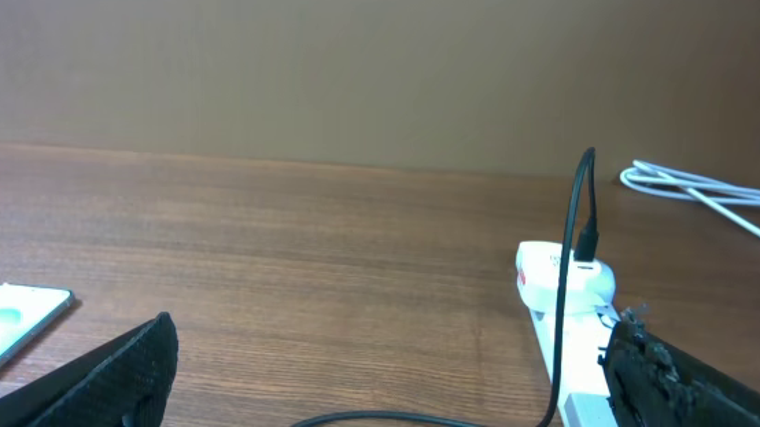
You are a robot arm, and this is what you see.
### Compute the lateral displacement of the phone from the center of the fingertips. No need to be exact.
0.29 metres to the left

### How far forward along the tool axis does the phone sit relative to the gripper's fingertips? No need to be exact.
about 0.18 metres

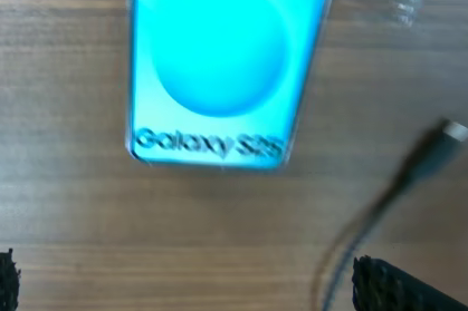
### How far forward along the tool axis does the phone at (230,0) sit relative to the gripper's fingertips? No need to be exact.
about 0.07 metres

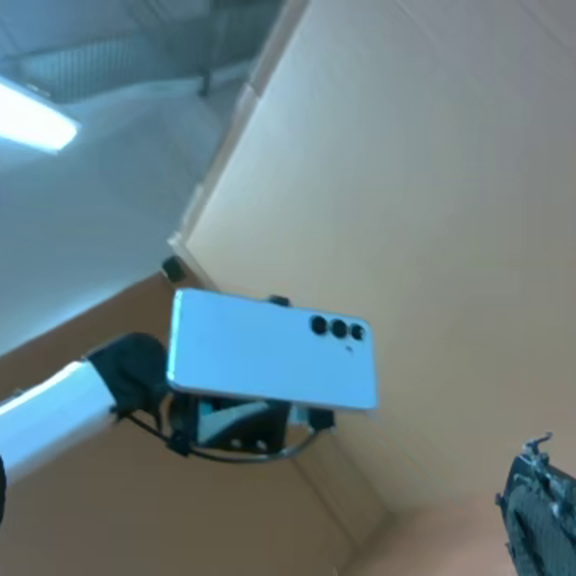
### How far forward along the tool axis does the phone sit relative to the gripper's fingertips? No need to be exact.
about 0.23 metres

